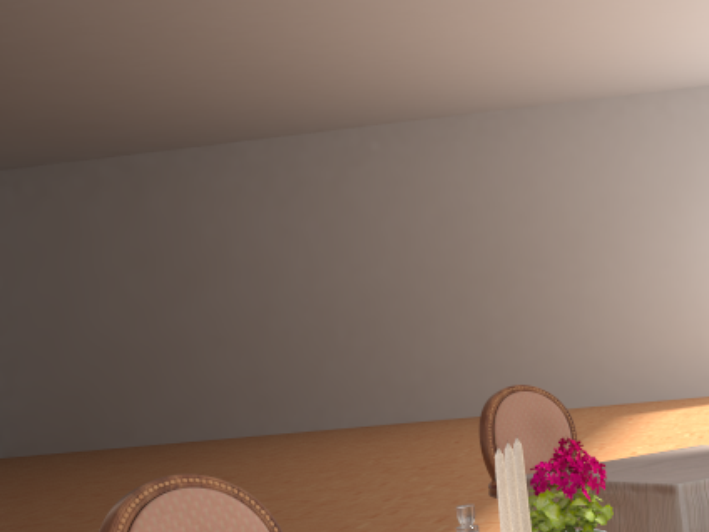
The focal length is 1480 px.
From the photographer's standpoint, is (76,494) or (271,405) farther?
(271,405)

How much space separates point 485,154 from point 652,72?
2.92 m

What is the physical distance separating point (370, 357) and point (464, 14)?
7.41 m

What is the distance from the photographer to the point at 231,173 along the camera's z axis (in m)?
20.6

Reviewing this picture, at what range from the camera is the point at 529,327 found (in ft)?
63.7

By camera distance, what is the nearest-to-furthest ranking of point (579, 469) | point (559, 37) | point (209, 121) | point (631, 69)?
point (579, 469)
point (559, 37)
point (631, 69)
point (209, 121)

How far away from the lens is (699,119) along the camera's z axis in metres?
18.8

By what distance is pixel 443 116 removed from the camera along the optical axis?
777 inches

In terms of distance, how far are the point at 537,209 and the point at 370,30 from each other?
605 cm

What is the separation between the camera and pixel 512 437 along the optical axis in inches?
200

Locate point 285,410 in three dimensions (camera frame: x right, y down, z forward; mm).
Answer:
(-930, 1967, 20353)

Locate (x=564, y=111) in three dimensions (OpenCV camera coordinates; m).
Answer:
(2.74, -2.03, 19.36)

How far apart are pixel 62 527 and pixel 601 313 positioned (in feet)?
32.0

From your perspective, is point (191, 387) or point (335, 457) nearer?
point (335, 457)

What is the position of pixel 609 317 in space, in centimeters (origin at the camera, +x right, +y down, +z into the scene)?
(332, 66, 1913)

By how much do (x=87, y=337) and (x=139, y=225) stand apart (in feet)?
5.66

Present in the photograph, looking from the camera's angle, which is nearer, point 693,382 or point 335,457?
point 335,457

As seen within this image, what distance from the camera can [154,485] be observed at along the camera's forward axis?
266 cm

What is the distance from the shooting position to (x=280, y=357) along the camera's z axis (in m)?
20.4

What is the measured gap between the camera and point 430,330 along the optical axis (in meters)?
19.8

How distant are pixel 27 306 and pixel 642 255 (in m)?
8.63

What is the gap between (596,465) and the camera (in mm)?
1887

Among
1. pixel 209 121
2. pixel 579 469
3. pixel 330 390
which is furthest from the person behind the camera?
pixel 330 390
